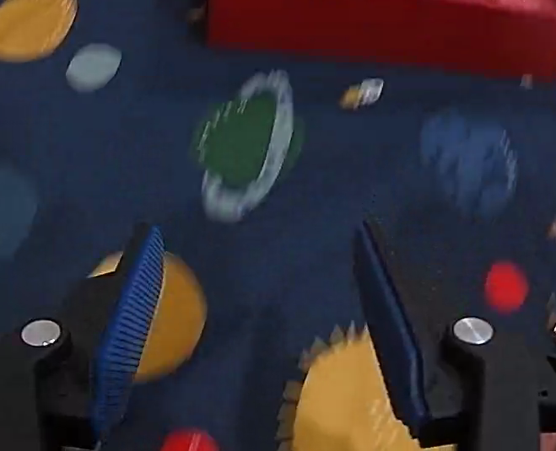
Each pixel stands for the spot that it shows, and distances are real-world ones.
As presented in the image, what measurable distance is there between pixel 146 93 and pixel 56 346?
161mm

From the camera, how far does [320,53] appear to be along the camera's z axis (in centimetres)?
23.8

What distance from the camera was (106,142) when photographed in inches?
7.94

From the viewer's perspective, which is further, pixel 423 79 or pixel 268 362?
pixel 423 79

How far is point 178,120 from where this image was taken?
21.2cm

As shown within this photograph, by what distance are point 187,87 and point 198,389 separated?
0.424ft

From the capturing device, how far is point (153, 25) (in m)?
0.235

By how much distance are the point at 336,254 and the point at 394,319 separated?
105 millimetres

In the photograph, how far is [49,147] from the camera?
19.6cm

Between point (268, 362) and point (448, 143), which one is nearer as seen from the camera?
point (268, 362)

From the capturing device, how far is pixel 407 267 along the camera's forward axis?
0.104 m

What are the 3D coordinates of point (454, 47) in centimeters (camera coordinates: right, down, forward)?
(8.9, -8.4, 23.5)

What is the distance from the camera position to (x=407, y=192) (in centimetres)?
21.4

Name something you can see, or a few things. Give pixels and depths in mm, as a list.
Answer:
- red tray (412,35): 227 mm

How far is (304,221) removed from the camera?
20.1 cm

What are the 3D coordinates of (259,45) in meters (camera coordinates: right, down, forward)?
(-0.009, -0.084, 0.233)

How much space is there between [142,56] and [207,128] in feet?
0.169

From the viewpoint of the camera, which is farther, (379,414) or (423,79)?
(423,79)
